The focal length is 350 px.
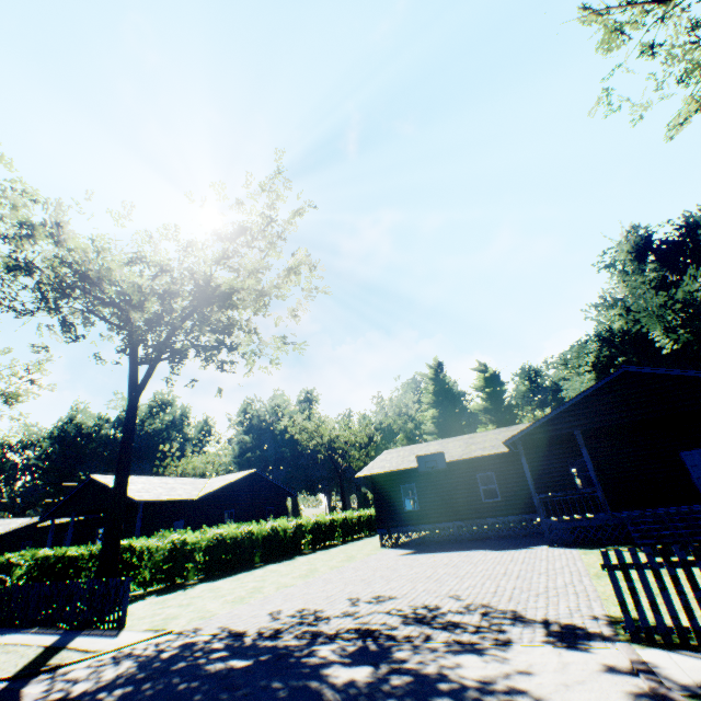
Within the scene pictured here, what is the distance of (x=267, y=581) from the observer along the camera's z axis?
15289mm

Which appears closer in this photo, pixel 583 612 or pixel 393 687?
pixel 393 687

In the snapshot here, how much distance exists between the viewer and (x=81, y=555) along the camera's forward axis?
47.2ft

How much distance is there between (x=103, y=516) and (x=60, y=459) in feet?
194

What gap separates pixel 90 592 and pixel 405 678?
36.1ft

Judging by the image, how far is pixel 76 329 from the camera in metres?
18.7

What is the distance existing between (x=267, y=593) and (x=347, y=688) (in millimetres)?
9223

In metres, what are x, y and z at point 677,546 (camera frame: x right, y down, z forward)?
(4.97, 2.97, 5.33)

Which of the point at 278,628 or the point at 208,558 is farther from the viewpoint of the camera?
the point at 208,558

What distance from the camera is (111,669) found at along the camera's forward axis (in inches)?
270

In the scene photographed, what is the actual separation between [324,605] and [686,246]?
35.1m

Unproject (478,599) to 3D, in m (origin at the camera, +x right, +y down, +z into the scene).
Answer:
(3.16, 6.17, 8.67)

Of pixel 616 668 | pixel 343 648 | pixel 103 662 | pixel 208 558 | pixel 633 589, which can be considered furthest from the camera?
pixel 208 558

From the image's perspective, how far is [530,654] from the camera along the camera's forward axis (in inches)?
213

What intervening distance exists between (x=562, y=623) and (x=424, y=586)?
5.03m

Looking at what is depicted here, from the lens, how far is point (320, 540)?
94.3 feet

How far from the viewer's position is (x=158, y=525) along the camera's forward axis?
27828 millimetres

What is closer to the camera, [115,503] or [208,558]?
[115,503]

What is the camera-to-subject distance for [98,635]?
9281 millimetres

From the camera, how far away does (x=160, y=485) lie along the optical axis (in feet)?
86.4

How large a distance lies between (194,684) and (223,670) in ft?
1.65

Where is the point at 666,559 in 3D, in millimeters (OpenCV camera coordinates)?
(4811, 3177, 5336)

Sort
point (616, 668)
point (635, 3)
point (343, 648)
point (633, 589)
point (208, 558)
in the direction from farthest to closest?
point (208, 558) → point (635, 3) → point (343, 648) → point (633, 589) → point (616, 668)
